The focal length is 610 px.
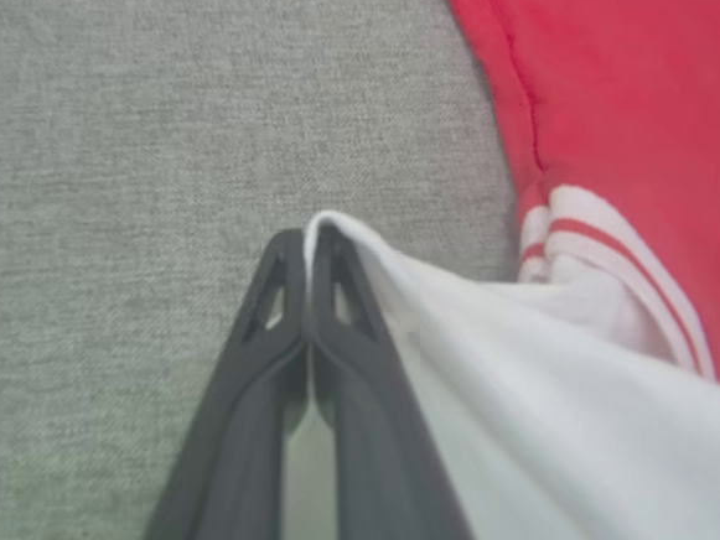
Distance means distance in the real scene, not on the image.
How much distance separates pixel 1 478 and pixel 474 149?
118 millimetres

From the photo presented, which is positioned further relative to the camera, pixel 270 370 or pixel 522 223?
pixel 522 223

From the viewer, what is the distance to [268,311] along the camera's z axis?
3.53 inches

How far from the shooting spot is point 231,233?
0.417 ft

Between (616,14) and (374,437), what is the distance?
16.4cm

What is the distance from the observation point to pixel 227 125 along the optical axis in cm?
13.7

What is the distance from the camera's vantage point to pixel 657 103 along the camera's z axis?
162 millimetres

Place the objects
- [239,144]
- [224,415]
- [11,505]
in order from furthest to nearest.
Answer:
1. [239,144]
2. [11,505]
3. [224,415]

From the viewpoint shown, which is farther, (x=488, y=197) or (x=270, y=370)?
(x=488, y=197)

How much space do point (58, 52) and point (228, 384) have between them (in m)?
0.11

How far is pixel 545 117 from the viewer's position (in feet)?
0.50

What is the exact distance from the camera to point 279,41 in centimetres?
15.0

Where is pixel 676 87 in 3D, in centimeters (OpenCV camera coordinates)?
(8.9, -5.1, 16.6)

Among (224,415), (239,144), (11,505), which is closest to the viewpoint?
(224,415)

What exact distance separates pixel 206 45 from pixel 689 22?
0.15 meters

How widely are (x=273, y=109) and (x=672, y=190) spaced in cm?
9.9

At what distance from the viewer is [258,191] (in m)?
0.13

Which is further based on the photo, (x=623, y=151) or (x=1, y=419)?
(x=623, y=151)

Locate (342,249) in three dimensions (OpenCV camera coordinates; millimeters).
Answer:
(-3, -4, 97)

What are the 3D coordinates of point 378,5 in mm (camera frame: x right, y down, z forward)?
(5, -74, 161)

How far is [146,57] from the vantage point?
0.466 feet

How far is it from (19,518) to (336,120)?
0.334 ft

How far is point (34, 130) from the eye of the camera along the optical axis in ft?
0.42
